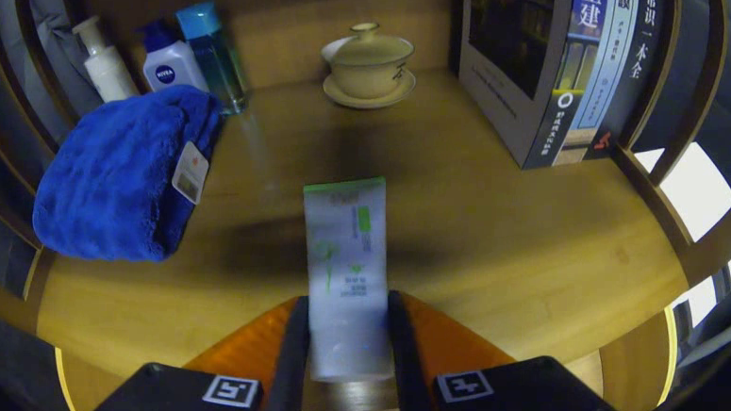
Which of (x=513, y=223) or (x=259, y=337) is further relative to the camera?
(x=513, y=223)

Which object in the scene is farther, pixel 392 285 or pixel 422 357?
pixel 392 285

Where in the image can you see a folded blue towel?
[123, 172]

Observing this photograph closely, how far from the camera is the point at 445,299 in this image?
0.165 m

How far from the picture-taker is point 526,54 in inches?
6.83

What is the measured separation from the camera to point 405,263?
0.184m

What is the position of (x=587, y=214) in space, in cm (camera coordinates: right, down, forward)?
(16.9, 1.2, 19.1)

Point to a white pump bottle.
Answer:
(105, 64)

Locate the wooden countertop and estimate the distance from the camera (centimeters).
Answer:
(509, 242), 18.4 centimeters

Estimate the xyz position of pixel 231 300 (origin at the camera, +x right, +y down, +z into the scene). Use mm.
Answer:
(-83, 71, 174)

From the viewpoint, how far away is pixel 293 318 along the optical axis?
12.8 centimetres

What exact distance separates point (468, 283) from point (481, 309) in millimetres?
20

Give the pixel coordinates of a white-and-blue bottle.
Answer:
(171, 64)

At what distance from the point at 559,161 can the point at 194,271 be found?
301 millimetres

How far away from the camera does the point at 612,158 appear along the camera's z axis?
0.228 m

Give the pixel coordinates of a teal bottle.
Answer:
(214, 56)

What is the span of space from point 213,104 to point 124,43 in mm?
182

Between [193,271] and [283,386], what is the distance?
5.80 inches

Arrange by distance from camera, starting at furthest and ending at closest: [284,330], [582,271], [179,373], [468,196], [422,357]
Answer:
1. [468,196]
2. [582,271]
3. [284,330]
4. [422,357]
5. [179,373]

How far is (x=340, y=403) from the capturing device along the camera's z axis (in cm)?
13.3

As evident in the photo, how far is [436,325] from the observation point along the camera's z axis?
0.387 feet

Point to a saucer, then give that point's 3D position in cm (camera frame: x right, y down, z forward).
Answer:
(382,102), at (1.7, -11.4, 28.3)

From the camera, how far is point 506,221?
0.640 feet
